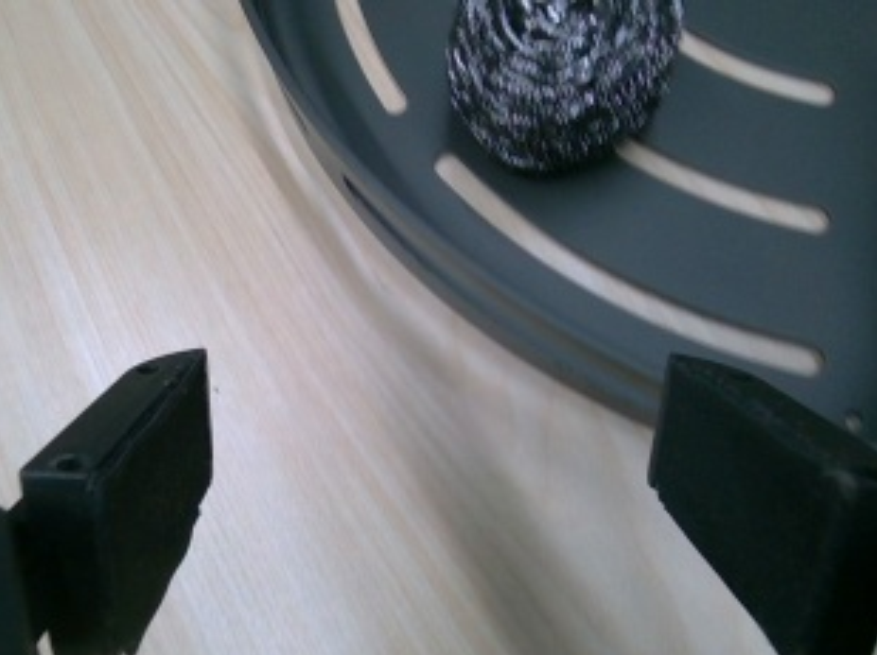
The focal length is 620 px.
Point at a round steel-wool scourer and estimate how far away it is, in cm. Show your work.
Position in the image: (557, 63)
Edge pixels: (452, 86), (665, 86)
Span in pixels = 665 - 452 = 213 px
True span ~ 5.4 cm
Distance from the camera = focal length * true span / span in pixels = 620 * 5.4 / 213 = 15.7 cm
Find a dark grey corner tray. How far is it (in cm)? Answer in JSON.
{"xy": [855, 290], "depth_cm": 16.0}
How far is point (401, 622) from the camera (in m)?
0.16
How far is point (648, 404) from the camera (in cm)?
15.6
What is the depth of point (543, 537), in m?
0.16
